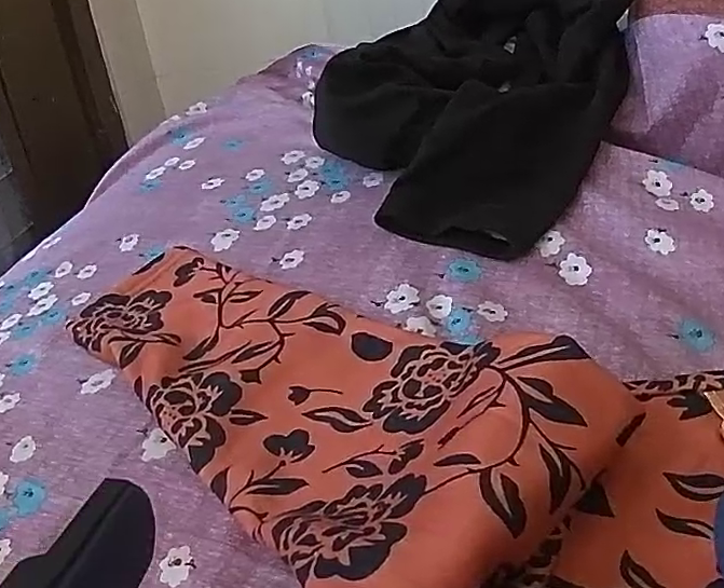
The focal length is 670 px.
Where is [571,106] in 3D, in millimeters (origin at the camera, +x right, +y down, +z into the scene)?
(165, -151, 495)

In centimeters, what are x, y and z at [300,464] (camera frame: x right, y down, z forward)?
(-3.0, 8.0, 30.5)

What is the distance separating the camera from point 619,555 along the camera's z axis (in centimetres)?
23.3

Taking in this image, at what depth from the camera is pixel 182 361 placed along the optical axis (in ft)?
1.260

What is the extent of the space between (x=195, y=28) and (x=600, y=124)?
2.546ft

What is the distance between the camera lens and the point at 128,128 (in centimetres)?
108.8

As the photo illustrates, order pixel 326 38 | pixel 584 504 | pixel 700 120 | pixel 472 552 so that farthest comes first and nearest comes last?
pixel 326 38 > pixel 700 120 > pixel 584 504 > pixel 472 552

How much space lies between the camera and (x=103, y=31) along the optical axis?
994mm

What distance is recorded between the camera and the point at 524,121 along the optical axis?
0.479 metres

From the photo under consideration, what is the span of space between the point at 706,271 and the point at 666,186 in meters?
0.100

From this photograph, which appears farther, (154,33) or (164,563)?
(154,33)

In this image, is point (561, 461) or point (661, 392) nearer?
point (561, 461)

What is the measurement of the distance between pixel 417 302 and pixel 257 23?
738mm

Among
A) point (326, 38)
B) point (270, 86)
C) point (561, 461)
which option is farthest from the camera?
point (326, 38)

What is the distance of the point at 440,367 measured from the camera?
33.1 centimetres

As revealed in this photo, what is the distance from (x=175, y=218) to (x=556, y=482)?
1.429ft

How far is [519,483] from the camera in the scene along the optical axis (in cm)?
21.4

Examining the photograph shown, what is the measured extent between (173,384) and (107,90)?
850 mm

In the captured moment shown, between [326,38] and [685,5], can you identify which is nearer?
[685,5]

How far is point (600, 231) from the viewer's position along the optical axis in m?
0.436

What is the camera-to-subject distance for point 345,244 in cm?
47.7

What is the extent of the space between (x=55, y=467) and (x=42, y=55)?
2.698 feet

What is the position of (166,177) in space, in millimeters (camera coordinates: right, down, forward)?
(-197, -115, 636)
